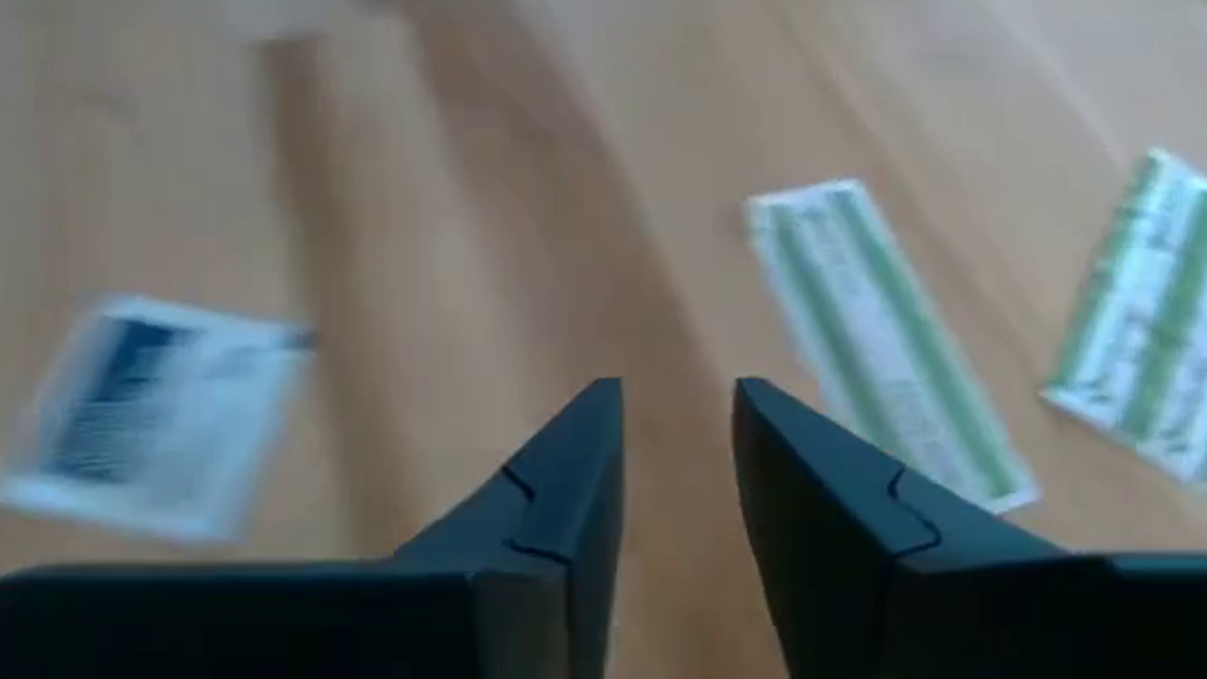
**Question:** Quick one: in the image, is the small white packet located at (135, 456) right of the green-and-white strip packet located at (903, 394) or left of it?
**Answer:** left

**Question:** Does the small white packet located at (135, 456) span more than 0.023 m in width? Yes or no?
**Answer:** yes

